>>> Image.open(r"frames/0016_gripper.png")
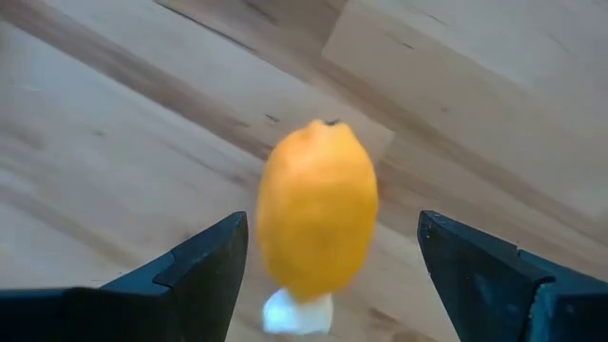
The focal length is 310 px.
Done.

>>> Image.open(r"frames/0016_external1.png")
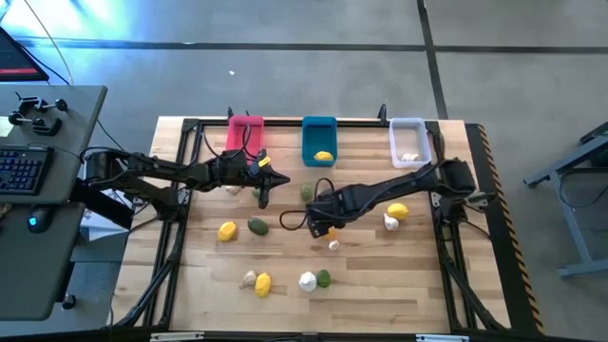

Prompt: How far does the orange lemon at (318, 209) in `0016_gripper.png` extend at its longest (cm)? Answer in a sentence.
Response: I'd put the orange lemon at (318, 209) in `0016_gripper.png` at 7.0 centimeters.

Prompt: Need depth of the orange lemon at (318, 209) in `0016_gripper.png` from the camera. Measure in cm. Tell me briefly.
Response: Estimated at 11.0 centimeters.

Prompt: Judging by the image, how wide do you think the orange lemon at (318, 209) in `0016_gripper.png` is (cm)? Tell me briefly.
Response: The orange lemon at (318, 209) in `0016_gripper.png`: about 4.7 centimeters.

